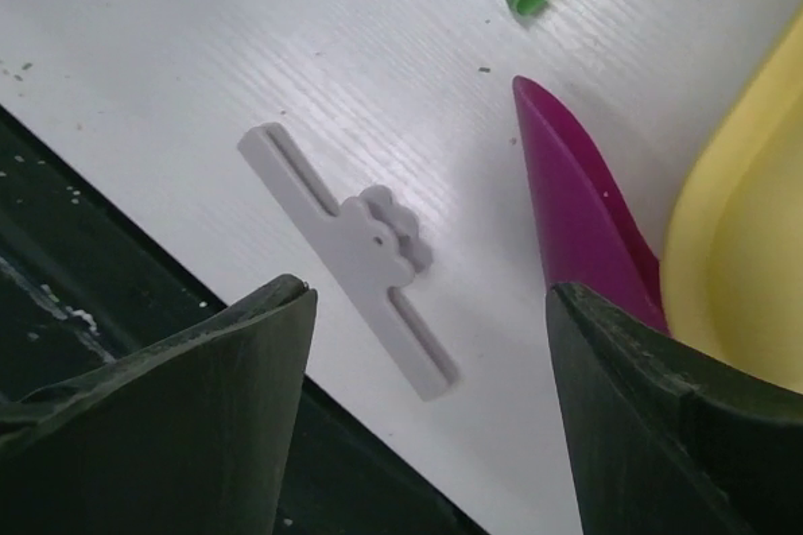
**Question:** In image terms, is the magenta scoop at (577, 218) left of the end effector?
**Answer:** No.

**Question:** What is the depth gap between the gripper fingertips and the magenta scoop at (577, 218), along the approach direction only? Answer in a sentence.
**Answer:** The remaining forward travel before the fingers are even with the magenta scoop at (577, 218) is 4.1 centimetres.

